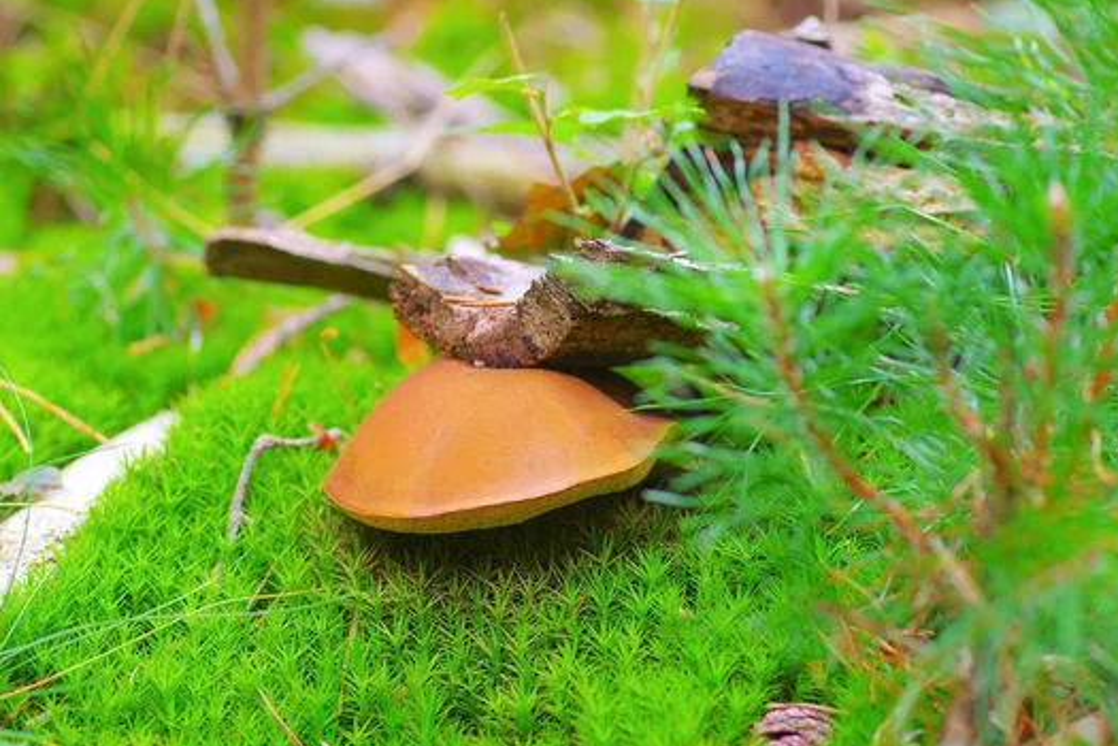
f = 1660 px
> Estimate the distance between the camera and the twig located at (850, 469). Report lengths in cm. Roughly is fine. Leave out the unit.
36
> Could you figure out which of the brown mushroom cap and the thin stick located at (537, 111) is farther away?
thin stick
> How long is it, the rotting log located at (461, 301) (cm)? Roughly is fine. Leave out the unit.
14
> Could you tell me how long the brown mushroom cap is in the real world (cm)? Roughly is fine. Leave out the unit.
9
